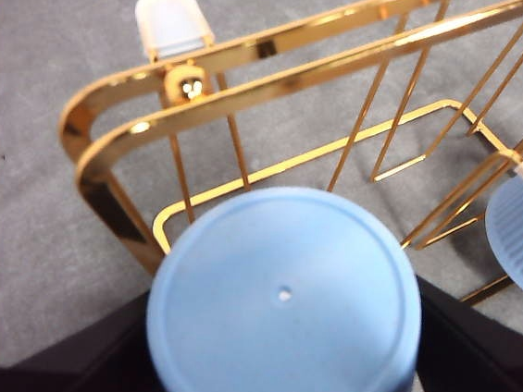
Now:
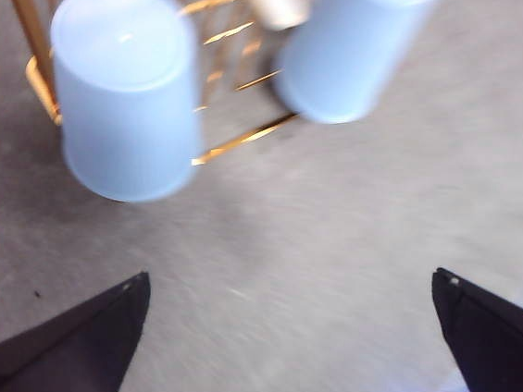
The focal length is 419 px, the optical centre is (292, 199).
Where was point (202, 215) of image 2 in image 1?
out of view
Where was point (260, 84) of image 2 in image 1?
[452, 236]
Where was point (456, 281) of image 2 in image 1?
on the gripper
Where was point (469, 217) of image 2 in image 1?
out of view
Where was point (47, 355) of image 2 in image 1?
on the gripper
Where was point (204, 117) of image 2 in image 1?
hidden
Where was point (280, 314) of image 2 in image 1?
out of view
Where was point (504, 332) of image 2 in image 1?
on the gripper
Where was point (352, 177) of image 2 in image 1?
out of view
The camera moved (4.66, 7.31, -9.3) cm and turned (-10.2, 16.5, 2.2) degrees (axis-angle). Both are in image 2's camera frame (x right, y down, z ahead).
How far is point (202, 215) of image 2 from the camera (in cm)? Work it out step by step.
Match in image 1: out of view, so can't triangulate
Depth: about 32.2 cm
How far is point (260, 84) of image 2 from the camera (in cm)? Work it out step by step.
Match in image 1: (452, 236)
Lens distortion: small
Corrected for the turn = (452, 236) rotated by (10.2, -16.5, -2.2) degrees = (324, 157)
Shift in y = 157 - 84 = 73 px
Pixels from centre = 157 - 199 = -42 px
Depth = (focal length * move down - pixels from centre * move ahead) / shift = (419 * 7.31 - (-42) * (-9.3)) / 73 = (3062.89 - 390.6) / 73 = 2672.29 / 73 = 36.6 cm
